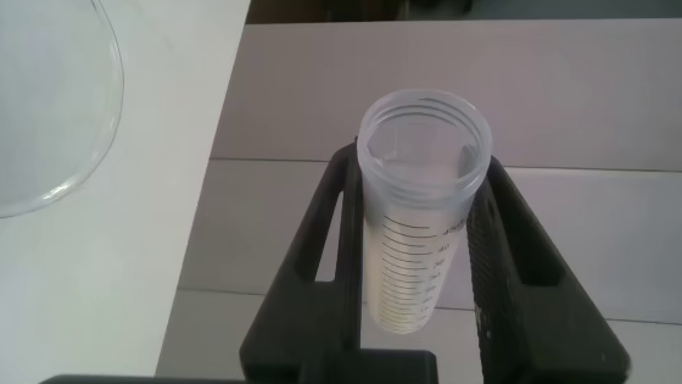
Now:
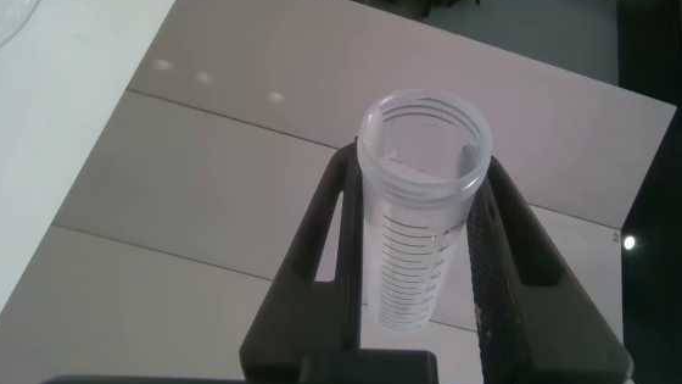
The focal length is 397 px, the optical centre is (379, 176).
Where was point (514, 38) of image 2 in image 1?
[568, 2]
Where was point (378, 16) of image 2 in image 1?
[417, 27]
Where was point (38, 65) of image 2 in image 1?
[138, 162]
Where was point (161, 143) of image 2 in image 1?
[253, 198]
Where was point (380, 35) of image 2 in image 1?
[424, 45]
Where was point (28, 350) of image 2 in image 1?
out of view
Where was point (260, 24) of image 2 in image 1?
[312, 69]
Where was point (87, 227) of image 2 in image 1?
[210, 285]
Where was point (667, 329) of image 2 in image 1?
out of view
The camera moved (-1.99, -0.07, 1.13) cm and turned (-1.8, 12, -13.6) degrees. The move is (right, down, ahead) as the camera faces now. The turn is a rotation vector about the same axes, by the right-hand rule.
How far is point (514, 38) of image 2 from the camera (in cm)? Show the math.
Same point in image 1: (568, 2)
Lens distortion: small
Without the rotation = (568, 2) rotated by (1.8, -12, 13.6) degrees = (510, 39)
Parallax in x = 510 − 514 = -4 px, too small to triangulate
Estimated depth ≈ 346.8 cm
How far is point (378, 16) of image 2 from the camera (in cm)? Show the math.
Same point in image 1: (417, 27)
Lens distortion: small
Without the rotation = (417, 27) rotated by (1.8, -12, 13.6) degrees = (370, 17)
Parallax in x = 370 − 378 = -8 px, too small to triangulate
Estimated depth ≈ 106.8 cm
